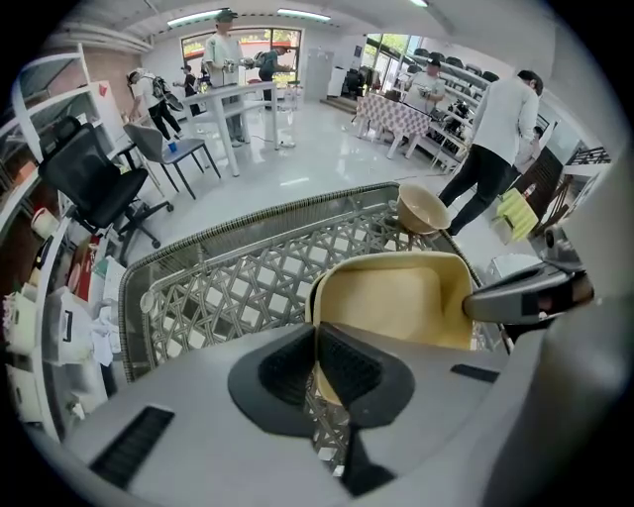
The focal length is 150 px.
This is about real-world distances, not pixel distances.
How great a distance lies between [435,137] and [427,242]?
4.180m

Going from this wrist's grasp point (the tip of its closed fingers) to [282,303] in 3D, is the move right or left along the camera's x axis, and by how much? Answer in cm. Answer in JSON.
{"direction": "left", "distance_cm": 5.0}

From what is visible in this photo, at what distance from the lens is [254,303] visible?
182 mm

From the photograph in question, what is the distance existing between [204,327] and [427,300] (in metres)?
0.281

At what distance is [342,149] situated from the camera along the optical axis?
1785 millimetres

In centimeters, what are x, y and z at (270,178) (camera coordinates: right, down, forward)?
(-41.6, -68.9, 129.2)

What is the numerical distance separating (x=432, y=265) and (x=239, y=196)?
135.1 centimetres

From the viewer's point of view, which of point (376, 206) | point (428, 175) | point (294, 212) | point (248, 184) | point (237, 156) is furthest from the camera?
point (428, 175)

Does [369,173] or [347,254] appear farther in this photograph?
[369,173]

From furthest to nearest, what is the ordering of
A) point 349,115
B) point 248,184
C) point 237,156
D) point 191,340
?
point 349,115 → point 237,156 → point 248,184 → point 191,340

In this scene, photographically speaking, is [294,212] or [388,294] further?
[294,212]

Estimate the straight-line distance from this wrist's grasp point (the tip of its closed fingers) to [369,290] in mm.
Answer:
62

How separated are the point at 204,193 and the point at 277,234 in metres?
1.383

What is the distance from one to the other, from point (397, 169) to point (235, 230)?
2.209m

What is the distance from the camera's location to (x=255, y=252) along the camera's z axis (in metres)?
0.217

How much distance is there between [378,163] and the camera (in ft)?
5.597

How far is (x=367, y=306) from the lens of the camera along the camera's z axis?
5.67 inches

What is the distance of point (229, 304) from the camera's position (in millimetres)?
177

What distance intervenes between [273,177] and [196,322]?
1413 millimetres

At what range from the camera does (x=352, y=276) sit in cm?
14.4

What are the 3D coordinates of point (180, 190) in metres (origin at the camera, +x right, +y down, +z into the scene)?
(-1.330, -0.608, 1.119)

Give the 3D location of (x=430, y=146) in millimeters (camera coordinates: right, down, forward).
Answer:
(2252, -2073, 2115)

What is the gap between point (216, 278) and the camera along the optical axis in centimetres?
19.0

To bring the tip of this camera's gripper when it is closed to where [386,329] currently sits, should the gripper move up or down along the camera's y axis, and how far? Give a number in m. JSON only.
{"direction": "down", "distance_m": 0.031}

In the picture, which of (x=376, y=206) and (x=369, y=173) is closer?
(x=376, y=206)

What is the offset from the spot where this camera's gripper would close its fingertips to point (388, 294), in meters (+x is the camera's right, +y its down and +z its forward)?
(0.071, -0.007, 0.037)

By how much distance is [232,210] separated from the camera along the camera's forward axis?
105.8 centimetres
